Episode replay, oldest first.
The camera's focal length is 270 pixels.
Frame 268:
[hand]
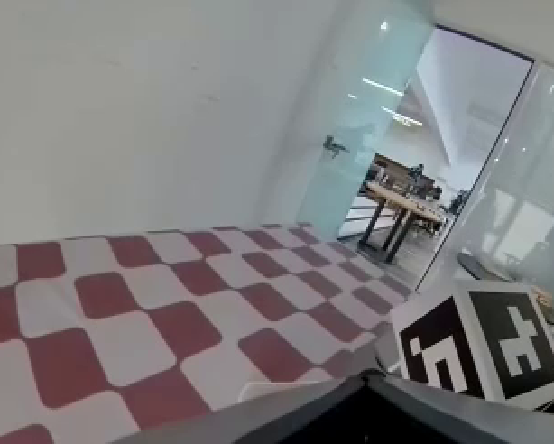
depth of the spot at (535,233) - 1.5 metres
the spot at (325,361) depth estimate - 0.3 metres
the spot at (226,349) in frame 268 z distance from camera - 0.3 metres
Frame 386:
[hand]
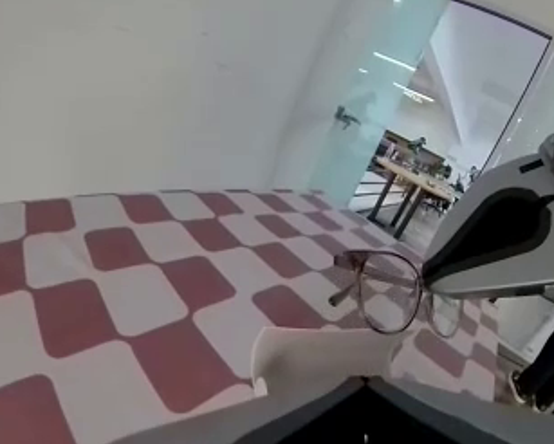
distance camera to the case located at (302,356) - 0.2 metres
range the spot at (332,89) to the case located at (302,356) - 1.6 metres
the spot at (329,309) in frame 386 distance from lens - 0.3 metres
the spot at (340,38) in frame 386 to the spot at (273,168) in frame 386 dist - 0.8 metres
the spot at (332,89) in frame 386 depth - 1.5 metres
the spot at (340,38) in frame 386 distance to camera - 1.3 metres
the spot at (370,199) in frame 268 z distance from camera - 3.4 metres
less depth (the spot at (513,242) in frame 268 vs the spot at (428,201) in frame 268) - the spot at (513,242) in frame 268
